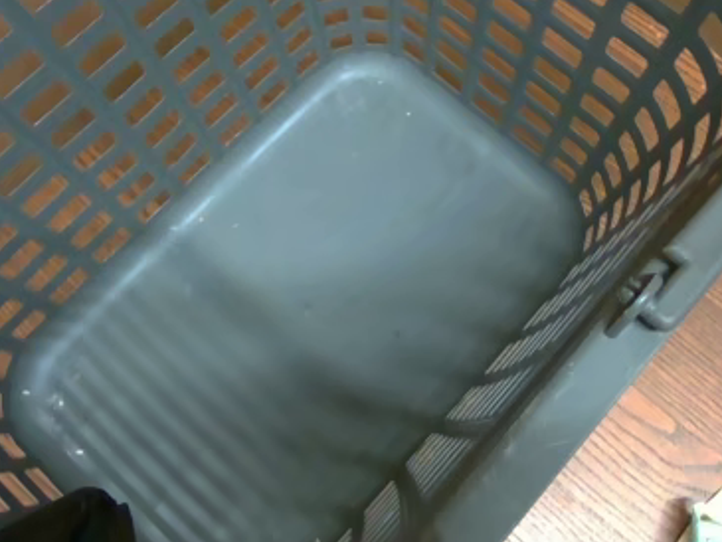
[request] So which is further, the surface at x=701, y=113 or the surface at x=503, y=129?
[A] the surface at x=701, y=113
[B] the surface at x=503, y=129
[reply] B
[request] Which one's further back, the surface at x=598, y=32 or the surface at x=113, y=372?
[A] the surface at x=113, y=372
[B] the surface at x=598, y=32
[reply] A
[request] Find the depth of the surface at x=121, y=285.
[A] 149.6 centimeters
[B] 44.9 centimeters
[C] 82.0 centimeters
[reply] B
